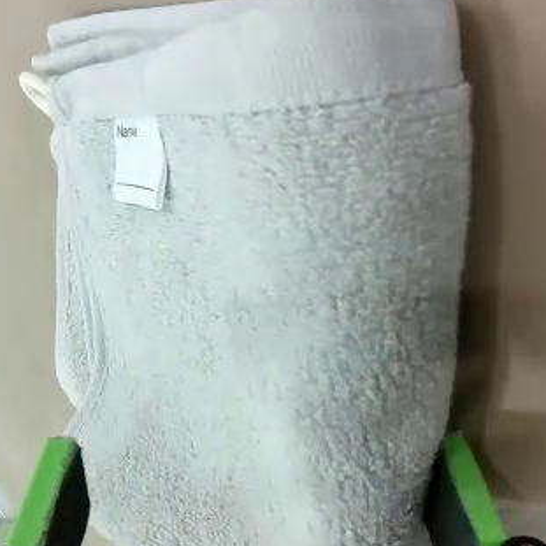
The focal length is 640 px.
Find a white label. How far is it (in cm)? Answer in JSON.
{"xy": [139, 153], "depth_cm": 17.1}
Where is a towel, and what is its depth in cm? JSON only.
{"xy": [269, 506], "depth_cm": 15.0}
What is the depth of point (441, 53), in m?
0.104
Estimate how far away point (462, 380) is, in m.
0.136
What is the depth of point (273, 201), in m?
0.123
